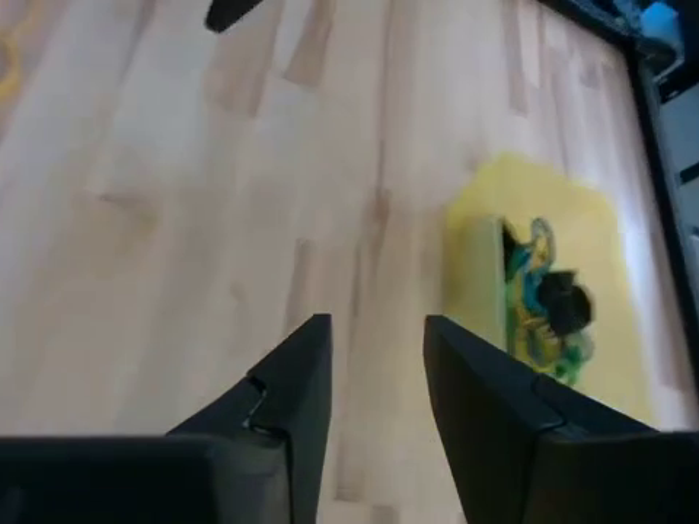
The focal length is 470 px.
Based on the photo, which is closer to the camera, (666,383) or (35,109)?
(35,109)

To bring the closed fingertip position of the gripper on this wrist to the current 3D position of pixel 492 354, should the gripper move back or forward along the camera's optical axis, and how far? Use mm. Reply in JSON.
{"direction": "back", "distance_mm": 24}

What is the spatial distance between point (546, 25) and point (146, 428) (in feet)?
1.987

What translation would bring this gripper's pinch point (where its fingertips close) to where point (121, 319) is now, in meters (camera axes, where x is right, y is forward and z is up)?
(-0.132, 0.143, -0.013)

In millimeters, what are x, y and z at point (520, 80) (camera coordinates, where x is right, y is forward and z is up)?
(182, 502, 193)

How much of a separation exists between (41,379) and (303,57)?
0.290 m

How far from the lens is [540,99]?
50.6 centimetres

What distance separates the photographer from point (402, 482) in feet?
0.948

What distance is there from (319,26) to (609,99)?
0.383 m

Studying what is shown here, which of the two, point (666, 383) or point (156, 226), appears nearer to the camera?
point (156, 226)

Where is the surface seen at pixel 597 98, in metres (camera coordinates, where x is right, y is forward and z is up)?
(0.295, 0.561, 0.195)

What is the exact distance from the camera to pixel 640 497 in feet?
0.145

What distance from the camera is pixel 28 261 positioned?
0.242m

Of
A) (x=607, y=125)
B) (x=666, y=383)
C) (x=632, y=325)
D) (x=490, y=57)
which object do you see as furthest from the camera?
(x=607, y=125)

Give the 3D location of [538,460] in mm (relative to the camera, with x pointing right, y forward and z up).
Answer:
(24, 61, -26)

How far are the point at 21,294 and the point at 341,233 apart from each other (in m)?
0.192

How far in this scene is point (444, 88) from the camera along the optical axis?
17.38 inches

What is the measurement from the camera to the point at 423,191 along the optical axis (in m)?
0.382

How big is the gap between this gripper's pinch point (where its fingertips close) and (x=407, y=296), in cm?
23.3

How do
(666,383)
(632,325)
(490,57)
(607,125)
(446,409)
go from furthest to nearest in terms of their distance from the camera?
(607,125), (490,57), (666,383), (632,325), (446,409)

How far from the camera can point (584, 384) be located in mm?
350

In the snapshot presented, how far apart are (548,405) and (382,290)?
0.869 feet

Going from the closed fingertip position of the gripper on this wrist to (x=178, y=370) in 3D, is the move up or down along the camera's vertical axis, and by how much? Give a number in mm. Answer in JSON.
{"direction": "down", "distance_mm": 41}

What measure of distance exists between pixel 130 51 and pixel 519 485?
13.51 inches

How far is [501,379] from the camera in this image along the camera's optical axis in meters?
0.075

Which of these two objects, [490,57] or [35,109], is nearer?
[35,109]

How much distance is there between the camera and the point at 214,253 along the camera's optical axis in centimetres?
28.8
